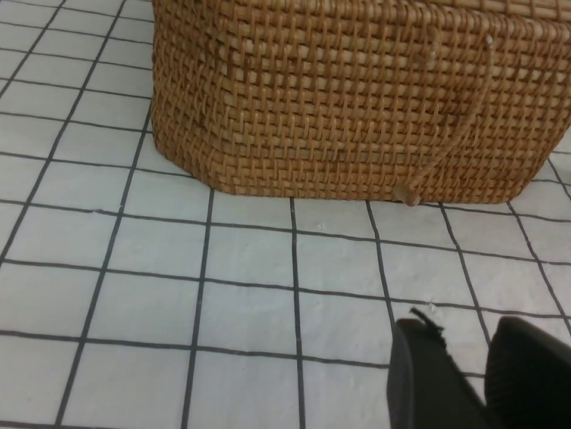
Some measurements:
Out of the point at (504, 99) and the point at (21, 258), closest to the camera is the point at (21, 258).
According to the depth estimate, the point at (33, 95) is 34.3 centimeters from the camera.
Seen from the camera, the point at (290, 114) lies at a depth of 27.8 centimeters.
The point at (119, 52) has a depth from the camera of 40.2 centimeters.
